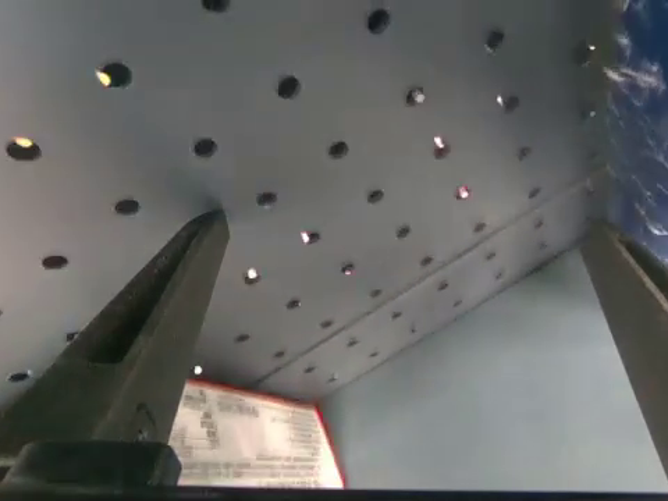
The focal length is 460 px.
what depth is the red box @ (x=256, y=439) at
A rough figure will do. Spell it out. Seven inches.
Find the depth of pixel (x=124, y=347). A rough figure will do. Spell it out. Four inches.
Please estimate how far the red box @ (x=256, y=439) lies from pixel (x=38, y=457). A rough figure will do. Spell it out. Five inches.
